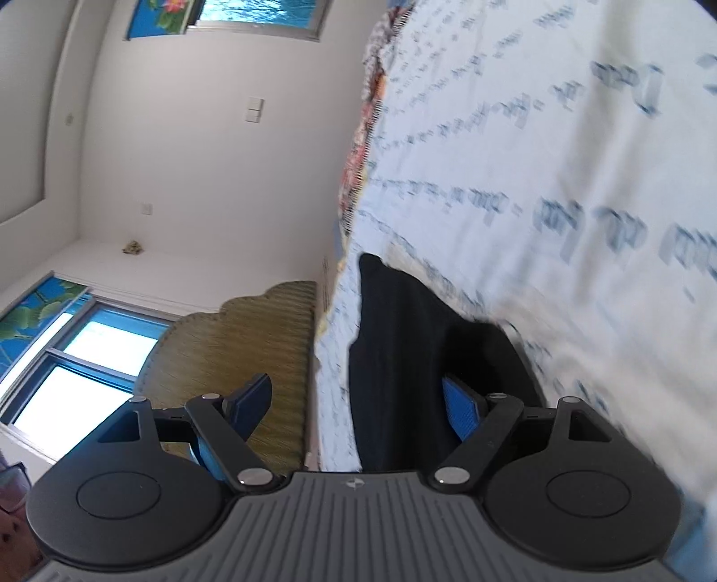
**Question:** For the log: distance between the headboard at x=247, y=340 and the surface at x=294, y=174? [meters] Number only.
**Answer:** 1.20

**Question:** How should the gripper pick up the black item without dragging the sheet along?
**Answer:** Pinch a raised fold of the black item gently and lift it straight up, keeping the fingertips clear of the sheet.

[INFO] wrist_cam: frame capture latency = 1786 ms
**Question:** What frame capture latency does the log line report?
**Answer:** The log line reports a frame capture latency of 1786 ms.

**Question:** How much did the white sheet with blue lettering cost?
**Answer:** I can't tell what the sheet cost from a photo.

**Question:** I want to know how far the surface at x=131, y=220 is from the camera. [meters] Number only.
**Answer:** 2.18

**Question:** which is deeper the surface at x=319, y=181 or the headboard at x=247, y=340
**Answer:** surface at x=319, y=181

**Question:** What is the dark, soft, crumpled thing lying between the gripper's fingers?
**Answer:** A piece of black fabric

